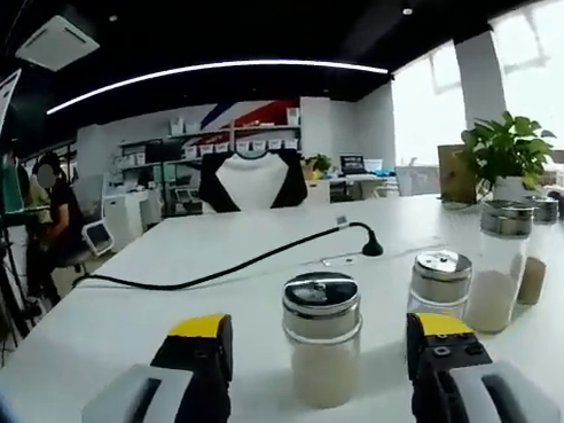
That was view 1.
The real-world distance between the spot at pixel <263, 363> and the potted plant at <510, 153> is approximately 875 millimeters.
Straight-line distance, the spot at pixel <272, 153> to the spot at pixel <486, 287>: 1035 millimeters.
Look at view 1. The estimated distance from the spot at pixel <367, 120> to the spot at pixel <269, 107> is 2098 millimeters.
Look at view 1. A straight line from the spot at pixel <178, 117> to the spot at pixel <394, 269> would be 5214 millimeters long.
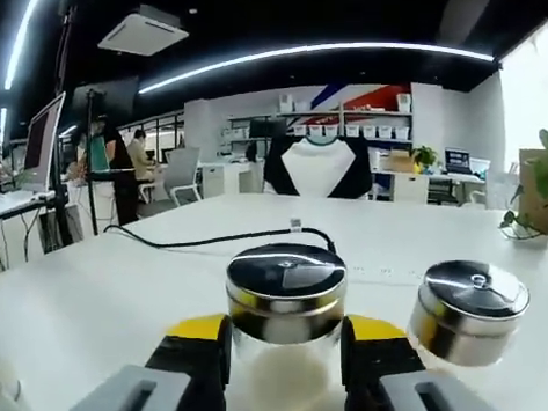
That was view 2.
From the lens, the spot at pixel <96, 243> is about 435 millimeters away.
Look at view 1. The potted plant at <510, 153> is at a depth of 497 millimeters.
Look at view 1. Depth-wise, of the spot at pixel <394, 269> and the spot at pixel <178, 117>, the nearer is the spot at pixel <394, 269>.
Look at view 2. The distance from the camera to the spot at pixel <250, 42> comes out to 3218 millimeters.
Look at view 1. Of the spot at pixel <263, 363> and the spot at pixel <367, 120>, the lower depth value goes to the spot at pixel <263, 363>.
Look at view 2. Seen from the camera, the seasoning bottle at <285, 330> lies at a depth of 85 millimeters.
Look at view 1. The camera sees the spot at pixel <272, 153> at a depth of 1098 millimeters.
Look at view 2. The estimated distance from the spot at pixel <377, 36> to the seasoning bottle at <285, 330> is 3986 millimeters.
